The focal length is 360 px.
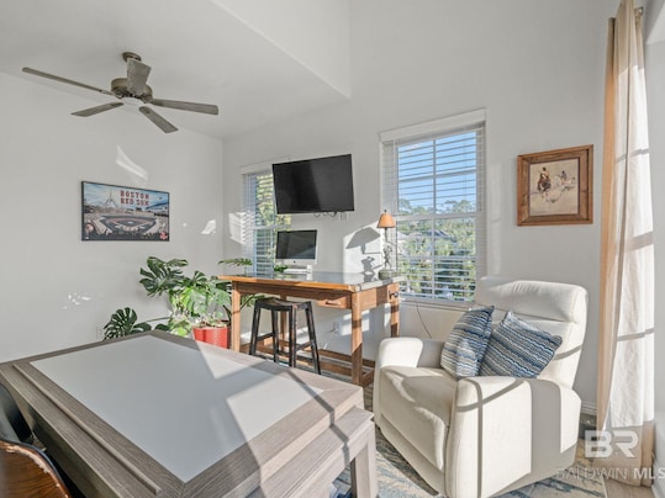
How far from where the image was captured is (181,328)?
345cm

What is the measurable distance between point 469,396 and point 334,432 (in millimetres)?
814

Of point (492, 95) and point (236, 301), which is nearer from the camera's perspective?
point (492, 95)

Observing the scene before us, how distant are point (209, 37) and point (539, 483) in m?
3.36

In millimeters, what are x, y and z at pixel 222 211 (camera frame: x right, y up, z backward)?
(-1496, 508, -4744)

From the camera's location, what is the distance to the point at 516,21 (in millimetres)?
2729

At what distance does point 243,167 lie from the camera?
449 centimetres

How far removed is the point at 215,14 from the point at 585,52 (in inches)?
96.0

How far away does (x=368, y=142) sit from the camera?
3.48m

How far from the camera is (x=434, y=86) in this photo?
10.2ft

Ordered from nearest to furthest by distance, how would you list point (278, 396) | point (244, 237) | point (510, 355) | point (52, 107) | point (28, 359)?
point (278, 396) < point (28, 359) < point (510, 355) < point (52, 107) < point (244, 237)

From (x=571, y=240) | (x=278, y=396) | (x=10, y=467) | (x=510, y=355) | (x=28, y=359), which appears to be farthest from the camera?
(x=571, y=240)

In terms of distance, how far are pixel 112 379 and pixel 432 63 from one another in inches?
127

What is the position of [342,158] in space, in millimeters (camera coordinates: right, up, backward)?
(86, 870, -3430)

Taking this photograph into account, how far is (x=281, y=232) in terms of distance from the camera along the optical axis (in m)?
3.77

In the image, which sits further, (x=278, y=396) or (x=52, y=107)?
(x=52, y=107)

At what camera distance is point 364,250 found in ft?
11.5

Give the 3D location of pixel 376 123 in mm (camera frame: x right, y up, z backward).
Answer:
(413, 1192, -3421)

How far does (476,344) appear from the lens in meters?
2.08

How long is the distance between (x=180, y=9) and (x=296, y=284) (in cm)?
206

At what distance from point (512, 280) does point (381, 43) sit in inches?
97.8

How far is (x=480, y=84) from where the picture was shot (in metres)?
2.88

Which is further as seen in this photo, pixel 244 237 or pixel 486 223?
pixel 244 237
